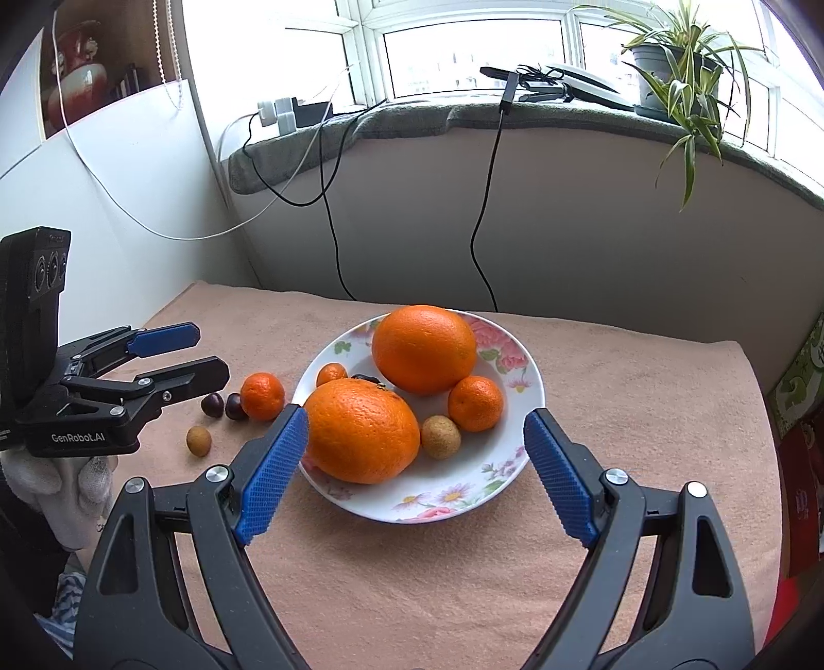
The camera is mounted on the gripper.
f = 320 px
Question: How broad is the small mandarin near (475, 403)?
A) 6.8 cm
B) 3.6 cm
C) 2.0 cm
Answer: B)

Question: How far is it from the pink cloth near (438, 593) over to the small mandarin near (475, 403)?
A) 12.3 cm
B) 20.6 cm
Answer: A)

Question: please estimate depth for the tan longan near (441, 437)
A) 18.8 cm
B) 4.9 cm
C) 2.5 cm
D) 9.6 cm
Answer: A)

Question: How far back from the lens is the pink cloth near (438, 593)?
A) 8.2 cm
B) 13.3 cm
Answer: B)

